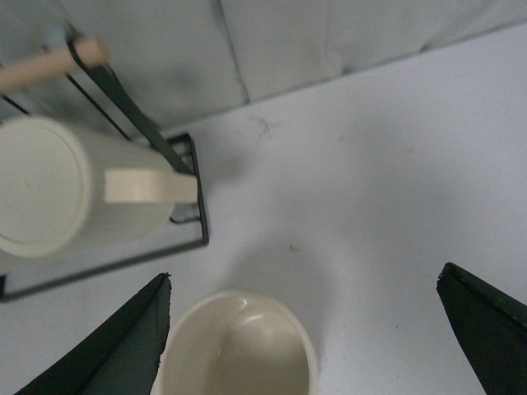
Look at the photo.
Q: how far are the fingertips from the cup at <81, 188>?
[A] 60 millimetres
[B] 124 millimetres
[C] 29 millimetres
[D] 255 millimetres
B
